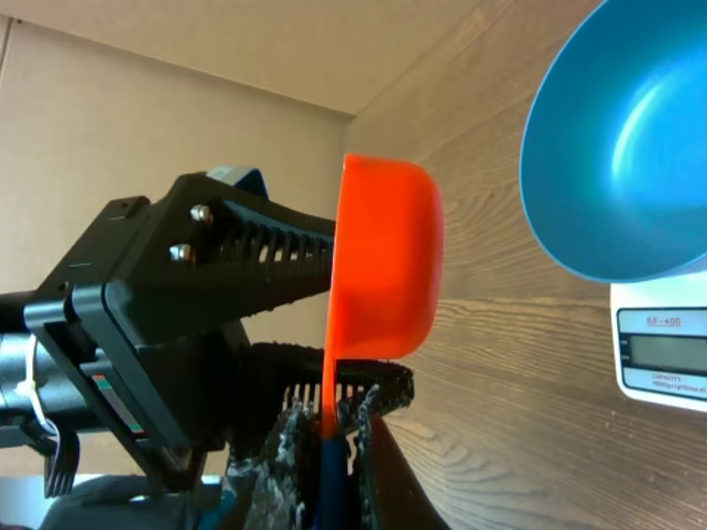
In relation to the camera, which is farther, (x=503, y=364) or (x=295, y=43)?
(x=295, y=43)

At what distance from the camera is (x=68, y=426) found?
0.162 meters

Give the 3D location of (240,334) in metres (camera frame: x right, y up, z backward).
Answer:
(-0.050, -0.031, -0.212)

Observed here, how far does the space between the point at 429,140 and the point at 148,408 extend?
59.6 cm

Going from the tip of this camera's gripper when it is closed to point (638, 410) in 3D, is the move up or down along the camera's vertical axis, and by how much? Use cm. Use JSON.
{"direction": "down", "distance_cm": 6.8}

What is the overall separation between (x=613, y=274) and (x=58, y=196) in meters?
0.844

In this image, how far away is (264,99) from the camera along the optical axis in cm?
92.3

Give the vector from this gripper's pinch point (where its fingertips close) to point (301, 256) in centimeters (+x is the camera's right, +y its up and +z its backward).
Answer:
(-1.4, 3.7, -4.8)

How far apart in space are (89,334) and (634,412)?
1.165ft

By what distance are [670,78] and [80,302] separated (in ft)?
1.121

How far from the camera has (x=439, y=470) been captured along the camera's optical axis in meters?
0.554

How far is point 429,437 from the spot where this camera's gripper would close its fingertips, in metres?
0.525

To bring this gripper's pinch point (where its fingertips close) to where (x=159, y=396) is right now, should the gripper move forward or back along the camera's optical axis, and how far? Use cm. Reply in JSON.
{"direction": "forward", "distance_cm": 4.7}

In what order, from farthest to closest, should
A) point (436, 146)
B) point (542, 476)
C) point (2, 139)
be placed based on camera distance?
point (2, 139), point (436, 146), point (542, 476)

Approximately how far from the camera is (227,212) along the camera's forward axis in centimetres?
15.7

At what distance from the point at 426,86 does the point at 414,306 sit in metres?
0.670

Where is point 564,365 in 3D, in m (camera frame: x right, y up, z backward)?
(0.178, -0.085, -0.405)

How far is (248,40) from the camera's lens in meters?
0.720

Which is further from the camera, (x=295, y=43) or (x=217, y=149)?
(x=217, y=149)

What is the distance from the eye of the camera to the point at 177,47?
757mm

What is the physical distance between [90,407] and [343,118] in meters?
0.895

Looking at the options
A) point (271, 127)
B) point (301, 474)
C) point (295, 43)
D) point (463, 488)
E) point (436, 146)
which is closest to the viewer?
point (301, 474)

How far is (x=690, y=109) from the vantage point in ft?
0.945

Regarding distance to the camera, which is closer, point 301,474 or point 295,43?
point 301,474

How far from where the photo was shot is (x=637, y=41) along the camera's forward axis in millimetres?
289

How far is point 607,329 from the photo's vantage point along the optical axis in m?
0.369

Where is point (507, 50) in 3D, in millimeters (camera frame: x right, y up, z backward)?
(171, 238, -530)
